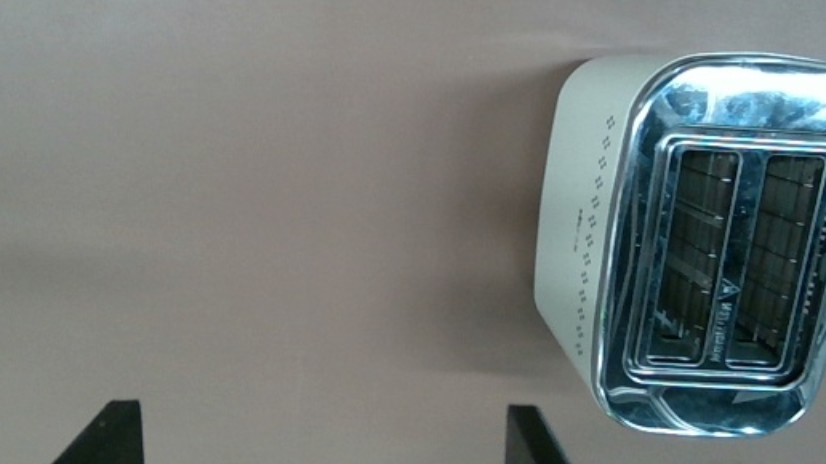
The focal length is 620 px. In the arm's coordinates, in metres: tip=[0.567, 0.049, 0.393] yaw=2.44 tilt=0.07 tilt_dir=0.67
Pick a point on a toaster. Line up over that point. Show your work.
Toaster: at (706, 175)
Where the gripper would land: (360, 177)
Error right in the image ≈ 0.219 m
Error up in the image ≈ 0.027 m
Image right, in the arm's axes = (cos(yaw), sin(yaw)) = (cos(2.44), sin(2.44)) = (-0.764, 0.645)
Image up, in the arm's axes = (-sin(yaw), cos(yaw)) = (-0.645, -0.764)
Move = error right · image right + error up · image up = 0.219 · (-0.764, 0.645) + 0.027 · (-0.645, -0.764) = (-0.185, 0.121) m
Target = tip + move = (0.567, 0.049) + (-0.185, 0.121) = (0.382, 0.170) m
Length of the move = √((-0.185)² + 0.121²) = 0.221 m
Lined up before the move (within 0.02 m)? 0.221 ≥ 0.02, so no
